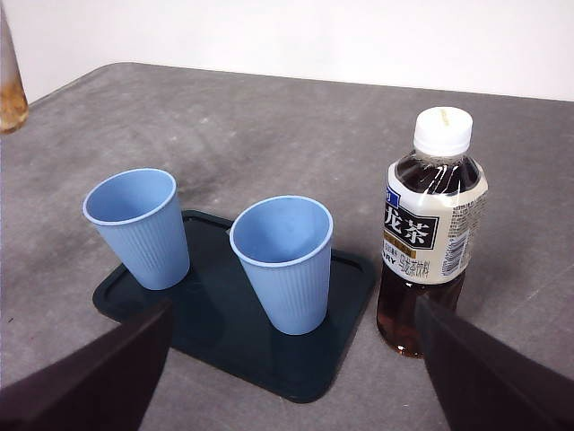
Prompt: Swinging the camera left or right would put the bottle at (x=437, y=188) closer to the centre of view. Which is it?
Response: right

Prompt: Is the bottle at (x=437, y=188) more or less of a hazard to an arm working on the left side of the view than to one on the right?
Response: less

